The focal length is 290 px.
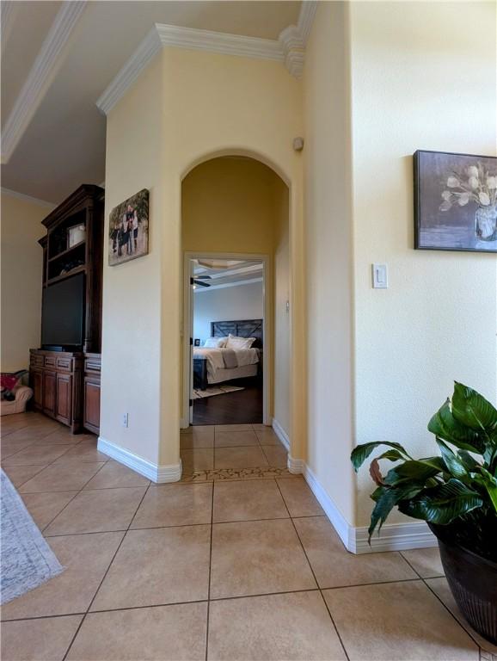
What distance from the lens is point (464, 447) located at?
103 centimetres

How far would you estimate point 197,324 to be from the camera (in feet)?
30.2

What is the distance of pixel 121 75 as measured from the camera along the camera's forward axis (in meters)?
2.38

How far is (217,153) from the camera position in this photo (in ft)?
7.45

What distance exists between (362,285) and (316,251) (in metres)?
0.60

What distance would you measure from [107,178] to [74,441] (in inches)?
101

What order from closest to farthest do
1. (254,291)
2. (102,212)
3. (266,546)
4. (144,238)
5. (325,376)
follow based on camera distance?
(266,546) → (325,376) → (144,238) → (102,212) → (254,291)

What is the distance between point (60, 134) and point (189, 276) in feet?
6.52

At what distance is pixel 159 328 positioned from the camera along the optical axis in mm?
2156

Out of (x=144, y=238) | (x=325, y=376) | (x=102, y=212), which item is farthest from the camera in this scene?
(x=102, y=212)

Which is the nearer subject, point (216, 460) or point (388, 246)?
point (388, 246)

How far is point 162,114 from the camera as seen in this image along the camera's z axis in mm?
2160

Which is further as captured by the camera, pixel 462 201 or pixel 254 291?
pixel 254 291

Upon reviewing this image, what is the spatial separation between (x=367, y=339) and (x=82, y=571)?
170cm

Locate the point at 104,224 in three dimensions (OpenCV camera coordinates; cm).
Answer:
(-144, -106, 291)

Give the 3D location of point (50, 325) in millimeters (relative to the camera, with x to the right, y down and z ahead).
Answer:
(-2660, -63, 3914)

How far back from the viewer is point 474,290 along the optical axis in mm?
1516

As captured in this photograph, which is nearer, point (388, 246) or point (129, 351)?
point (388, 246)

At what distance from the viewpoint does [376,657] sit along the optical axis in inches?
37.6

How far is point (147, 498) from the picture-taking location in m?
1.90

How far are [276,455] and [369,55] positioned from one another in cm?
277

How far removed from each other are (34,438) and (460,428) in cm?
363

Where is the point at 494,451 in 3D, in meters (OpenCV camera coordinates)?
(0.86, 0.42, 1.02)
